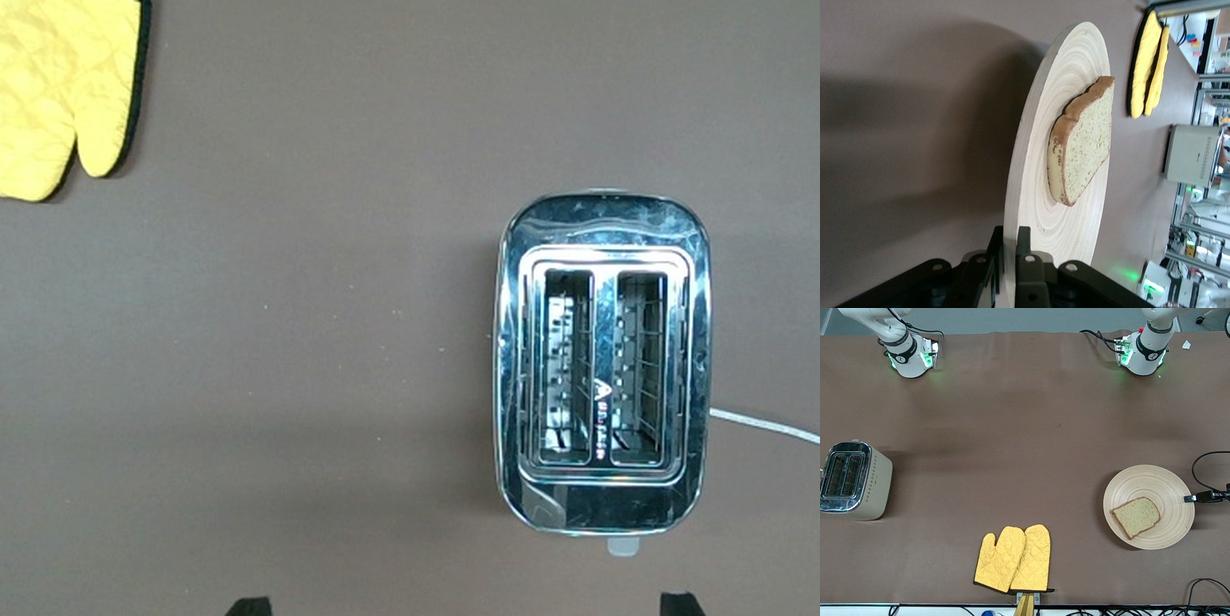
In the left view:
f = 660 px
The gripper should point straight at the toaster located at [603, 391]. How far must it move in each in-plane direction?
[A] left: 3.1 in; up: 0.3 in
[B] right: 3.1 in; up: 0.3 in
B
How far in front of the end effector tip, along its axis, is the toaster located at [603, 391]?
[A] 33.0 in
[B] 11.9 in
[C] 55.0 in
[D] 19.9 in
B
